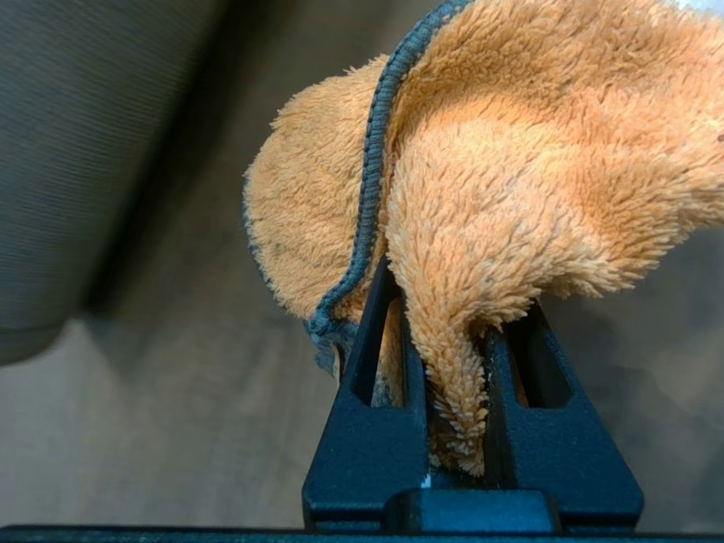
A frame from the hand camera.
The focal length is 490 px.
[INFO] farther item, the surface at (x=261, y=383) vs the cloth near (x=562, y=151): the surface at (x=261, y=383)
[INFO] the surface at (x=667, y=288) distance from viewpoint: 135mm
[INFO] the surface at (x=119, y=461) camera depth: 325mm
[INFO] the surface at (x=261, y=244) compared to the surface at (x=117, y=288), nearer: the surface at (x=261, y=244)
